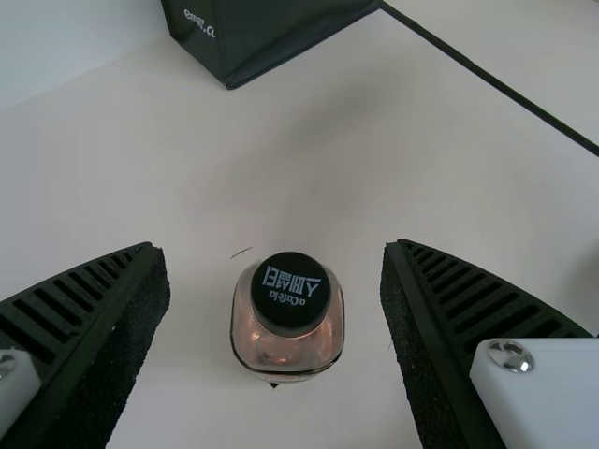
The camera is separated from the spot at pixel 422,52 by 50.5 centimetres.
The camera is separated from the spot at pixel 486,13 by 55.7 centimetres.
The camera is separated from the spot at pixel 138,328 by 9.7 centimetres.
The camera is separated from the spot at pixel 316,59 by 48.8 centimetres.
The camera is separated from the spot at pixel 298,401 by 29.9 centimetres.
